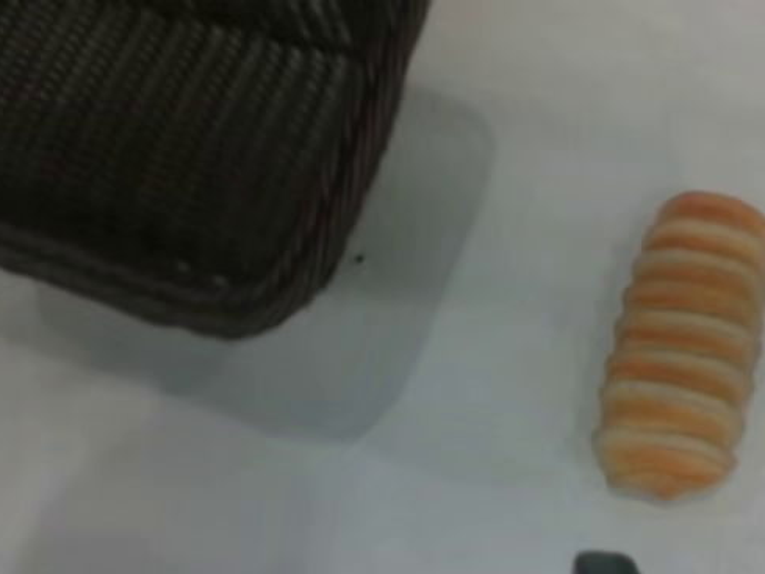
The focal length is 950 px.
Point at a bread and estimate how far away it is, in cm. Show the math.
Position in the image: (679, 371)
Opposite edges: (652, 495), (719, 195)
Apparent size = sqrt((719 - 652)**2 + (495 - 195)**2) = 307 px
Physical size ~ 14.6 cm
Distance = focal length * physical size / apparent size = 950 * 14.6 / 307 = 45.2 cm
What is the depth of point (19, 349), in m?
0.524
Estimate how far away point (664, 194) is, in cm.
49.6
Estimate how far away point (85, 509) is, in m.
0.484
